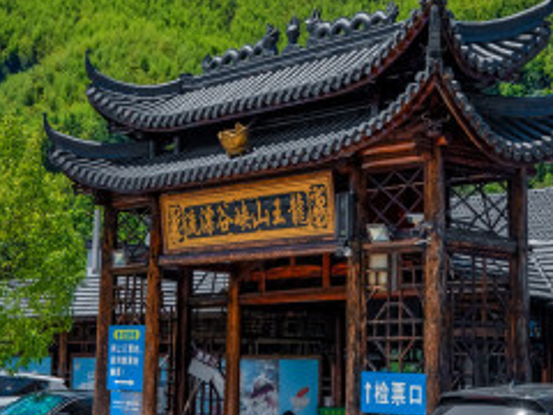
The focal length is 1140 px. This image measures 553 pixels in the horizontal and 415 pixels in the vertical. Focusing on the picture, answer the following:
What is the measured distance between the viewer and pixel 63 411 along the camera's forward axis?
18542 millimetres

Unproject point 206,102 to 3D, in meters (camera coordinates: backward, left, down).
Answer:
(-16.19, 1.01, -1.50)

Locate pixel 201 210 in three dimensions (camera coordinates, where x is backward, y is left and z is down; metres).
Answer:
(-15.54, 1.03, 0.04)

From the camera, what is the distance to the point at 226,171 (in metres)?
14.6

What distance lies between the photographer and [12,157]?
21.2 m

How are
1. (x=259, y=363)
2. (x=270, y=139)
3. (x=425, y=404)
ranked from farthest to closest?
(x=259, y=363)
(x=270, y=139)
(x=425, y=404)

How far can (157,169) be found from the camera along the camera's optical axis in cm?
1600

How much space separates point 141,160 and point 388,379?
596 cm

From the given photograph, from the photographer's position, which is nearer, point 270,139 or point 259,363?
point 270,139

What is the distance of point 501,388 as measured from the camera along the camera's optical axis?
1046cm

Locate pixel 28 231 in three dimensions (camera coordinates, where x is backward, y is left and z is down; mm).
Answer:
(-20490, 4482, 434)

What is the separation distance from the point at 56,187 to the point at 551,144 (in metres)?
11.4

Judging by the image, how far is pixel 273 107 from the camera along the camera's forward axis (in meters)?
14.7

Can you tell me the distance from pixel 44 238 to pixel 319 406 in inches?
233

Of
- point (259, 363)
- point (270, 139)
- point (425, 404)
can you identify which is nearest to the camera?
point (425, 404)

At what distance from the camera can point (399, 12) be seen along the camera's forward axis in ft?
49.4

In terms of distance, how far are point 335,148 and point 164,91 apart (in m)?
5.25

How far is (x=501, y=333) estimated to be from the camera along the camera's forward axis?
13.8 meters

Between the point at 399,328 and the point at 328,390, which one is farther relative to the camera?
the point at 328,390

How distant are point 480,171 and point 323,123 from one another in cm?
206

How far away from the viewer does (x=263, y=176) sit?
576 inches

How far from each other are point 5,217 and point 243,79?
6043 millimetres

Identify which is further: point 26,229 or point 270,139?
point 26,229
